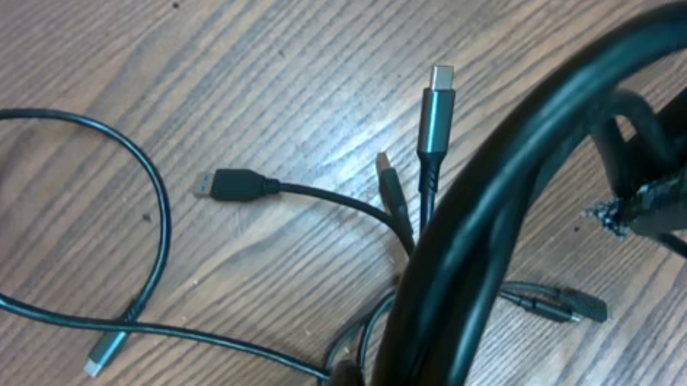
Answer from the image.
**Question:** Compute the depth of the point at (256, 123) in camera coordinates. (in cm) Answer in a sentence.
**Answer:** That's 26.9 cm.

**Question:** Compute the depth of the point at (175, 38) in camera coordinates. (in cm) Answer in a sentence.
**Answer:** That's 27.7 cm.

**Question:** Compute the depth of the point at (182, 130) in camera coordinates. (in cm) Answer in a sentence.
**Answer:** That's 26.9 cm.

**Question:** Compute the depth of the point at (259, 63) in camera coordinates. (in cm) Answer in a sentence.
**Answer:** That's 27.4 cm.

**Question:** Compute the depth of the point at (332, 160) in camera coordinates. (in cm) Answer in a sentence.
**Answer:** That's 26.5 cm.

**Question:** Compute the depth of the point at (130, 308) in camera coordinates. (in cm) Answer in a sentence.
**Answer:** That's 25.2 cm.

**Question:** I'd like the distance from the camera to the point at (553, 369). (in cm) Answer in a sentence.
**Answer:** It's roughly 24.4 cm from the lens.

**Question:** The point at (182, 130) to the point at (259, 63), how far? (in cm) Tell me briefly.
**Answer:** Looks like 5.6 cm.

